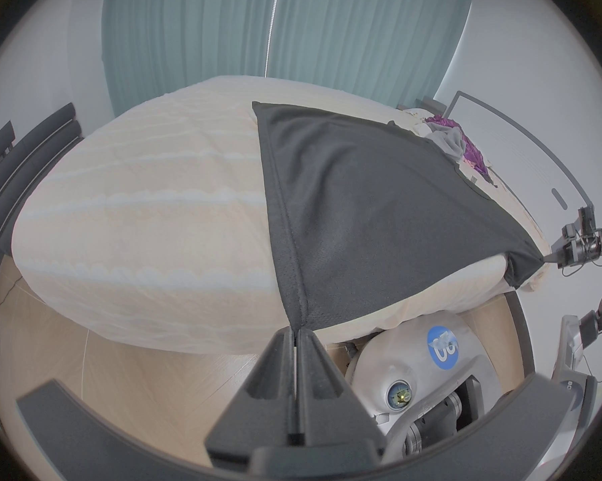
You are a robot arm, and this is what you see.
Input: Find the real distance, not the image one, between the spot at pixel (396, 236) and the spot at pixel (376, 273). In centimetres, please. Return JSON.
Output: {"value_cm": 5.2}
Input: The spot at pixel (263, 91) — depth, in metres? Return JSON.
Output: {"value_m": 0.489}
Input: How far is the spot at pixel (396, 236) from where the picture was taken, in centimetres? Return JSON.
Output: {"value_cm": 16.2}
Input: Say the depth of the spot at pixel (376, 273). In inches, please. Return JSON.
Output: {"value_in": 5.4}
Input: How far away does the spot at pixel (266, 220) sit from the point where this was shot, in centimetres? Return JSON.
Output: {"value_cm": 14.0}
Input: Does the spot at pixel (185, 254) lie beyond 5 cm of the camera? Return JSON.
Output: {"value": true}
